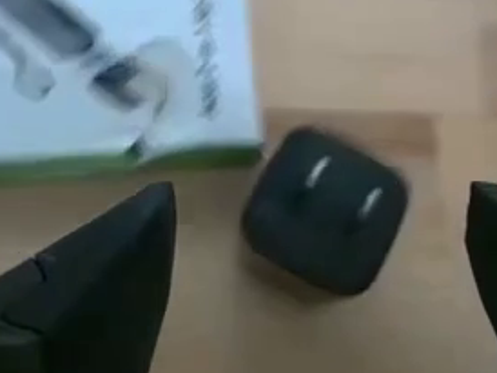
Question: What's the minimum gripper opening that fits around the black plug located at column 325, row 230?
Answer: 3.8 cm

